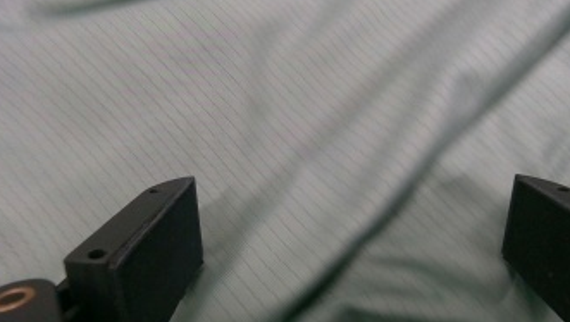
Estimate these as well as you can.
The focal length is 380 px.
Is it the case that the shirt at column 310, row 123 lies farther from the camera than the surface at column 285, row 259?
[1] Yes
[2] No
1
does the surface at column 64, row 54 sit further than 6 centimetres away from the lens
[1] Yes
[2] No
1
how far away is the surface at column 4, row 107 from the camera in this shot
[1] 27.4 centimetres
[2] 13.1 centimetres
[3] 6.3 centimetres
2
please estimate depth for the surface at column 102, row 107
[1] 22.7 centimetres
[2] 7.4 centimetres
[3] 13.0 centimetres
3
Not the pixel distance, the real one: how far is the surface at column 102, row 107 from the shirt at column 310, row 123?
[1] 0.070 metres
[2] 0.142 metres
1
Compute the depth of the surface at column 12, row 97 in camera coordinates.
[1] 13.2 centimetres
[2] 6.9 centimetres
1
